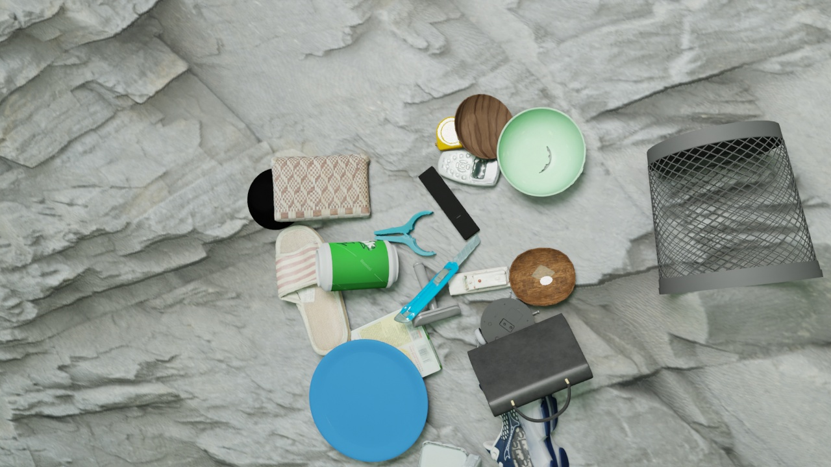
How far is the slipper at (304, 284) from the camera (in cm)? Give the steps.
Opposite edges: (285, 228), (327, 353)
Actual span across the line of sight ~ 25.1 cm
Apparent span = sqrt((327 - 285)**2 + (353 - 228)**2) = 132 px
Focal length ~ 600 px
Distance from the camera = focal length * actual span / apparent span = 600 * 25.1 / 132 = 114.1 cm
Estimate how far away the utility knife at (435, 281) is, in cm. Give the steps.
Opposite edges: (478, 236), (399, 322)
Actual span across the line of sight ~ 20.9 cm
Apparent span = sqrt((478 - 399)**2 + (322 - 236)**2) = 117 px
Distance from the camera = focal length * actual span / apparent span = 600 * 20.9 / 117 = 107.2 cm
